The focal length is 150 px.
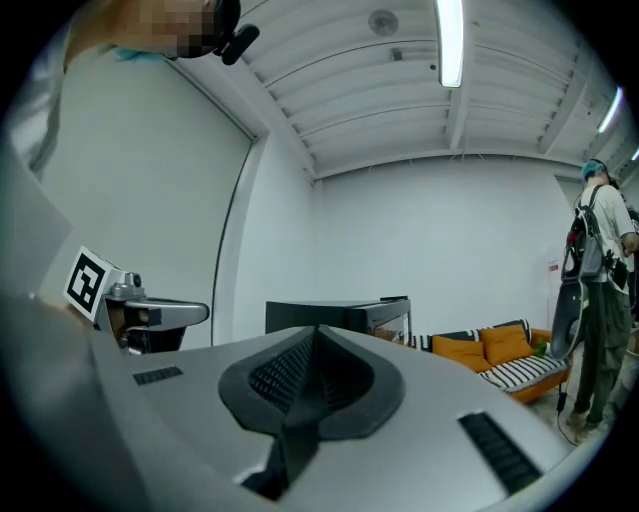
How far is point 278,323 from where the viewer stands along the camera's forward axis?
43.8 cm

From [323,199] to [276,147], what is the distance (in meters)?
0.948

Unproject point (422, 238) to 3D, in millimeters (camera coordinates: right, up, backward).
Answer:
(1103, 165, -1449)

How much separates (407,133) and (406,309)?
211.3 cm

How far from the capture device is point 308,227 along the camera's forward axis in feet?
5.984

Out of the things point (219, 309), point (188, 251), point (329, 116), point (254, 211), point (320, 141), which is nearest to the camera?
point (188, 251)

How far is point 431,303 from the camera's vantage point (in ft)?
4.152

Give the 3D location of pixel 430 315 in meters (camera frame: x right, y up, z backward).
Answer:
(1.086, -0.609, -1.237)

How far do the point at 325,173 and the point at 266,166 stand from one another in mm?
1050

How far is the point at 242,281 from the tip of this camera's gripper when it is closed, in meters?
0.926

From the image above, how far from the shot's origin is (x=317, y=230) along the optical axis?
6.349ft

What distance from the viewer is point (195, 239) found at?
81.4 centimetres

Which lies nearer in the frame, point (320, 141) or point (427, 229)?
point (427, 229)

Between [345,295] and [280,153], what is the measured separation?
1.674 metres

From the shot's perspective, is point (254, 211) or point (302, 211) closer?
point (254, 211)

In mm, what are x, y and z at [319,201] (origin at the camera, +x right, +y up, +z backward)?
(-10, 715, -2003)

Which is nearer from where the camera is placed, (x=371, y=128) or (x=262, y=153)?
(x=262, y=153)

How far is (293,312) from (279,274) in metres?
0.882

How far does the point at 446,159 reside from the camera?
58.72 inches

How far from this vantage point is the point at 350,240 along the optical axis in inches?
69.36

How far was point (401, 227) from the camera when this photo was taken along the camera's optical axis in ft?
5.140

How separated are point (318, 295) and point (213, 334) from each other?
1.152 meters

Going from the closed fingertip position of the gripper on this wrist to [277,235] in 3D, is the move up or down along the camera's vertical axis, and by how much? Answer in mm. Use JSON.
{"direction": "up", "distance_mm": 210}

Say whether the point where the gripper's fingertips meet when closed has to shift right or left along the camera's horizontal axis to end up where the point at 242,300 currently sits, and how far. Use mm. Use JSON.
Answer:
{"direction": "left", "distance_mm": 483}

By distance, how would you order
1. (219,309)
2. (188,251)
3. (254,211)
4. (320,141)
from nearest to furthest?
1. (188,251)
2. (219,309)
3. (254,211)
4. (320,141)

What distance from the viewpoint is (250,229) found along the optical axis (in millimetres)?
986

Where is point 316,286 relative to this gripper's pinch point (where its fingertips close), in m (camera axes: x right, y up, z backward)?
(-0.049, -0.338, -1.674)
